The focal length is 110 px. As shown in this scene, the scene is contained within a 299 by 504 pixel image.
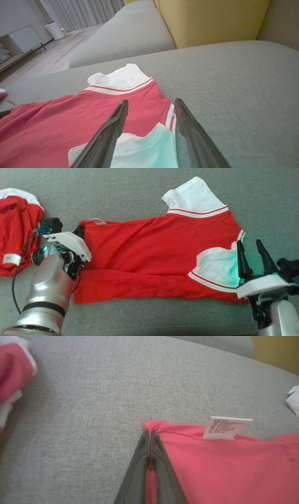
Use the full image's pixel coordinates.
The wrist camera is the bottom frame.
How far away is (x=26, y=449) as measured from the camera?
0.077 m

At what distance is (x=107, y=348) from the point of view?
0.143m

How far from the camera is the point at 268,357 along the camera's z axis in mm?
411

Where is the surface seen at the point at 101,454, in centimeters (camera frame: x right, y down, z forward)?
(-3.7, 2.2, 8.7)

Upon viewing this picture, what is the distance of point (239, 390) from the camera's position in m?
0.156

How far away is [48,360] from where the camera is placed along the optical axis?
116 millimetres

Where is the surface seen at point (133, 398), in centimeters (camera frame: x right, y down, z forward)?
(-1.6, -2.7, 11.4)

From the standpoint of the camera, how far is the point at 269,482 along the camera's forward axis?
0.319 feet

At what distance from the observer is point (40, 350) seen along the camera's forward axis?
0.121 meters

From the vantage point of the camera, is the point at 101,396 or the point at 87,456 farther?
the point at 101,396

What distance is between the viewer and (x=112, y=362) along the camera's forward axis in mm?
131

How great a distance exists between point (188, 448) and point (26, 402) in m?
0.145

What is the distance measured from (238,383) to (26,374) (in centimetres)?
23.6

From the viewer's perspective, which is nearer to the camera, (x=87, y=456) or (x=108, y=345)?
(x=87, y=456)

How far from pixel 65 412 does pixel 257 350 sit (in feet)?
2.250

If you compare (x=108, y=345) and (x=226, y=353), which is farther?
(x=226, y=353)

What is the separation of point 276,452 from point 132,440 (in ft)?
0.487
